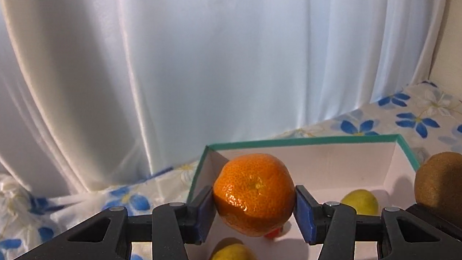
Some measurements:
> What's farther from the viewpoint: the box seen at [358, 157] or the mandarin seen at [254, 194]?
The box
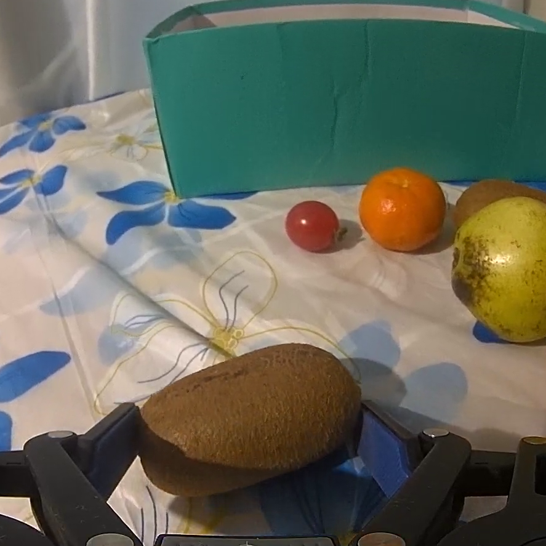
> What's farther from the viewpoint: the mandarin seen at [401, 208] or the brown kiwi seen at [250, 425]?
The mandarin
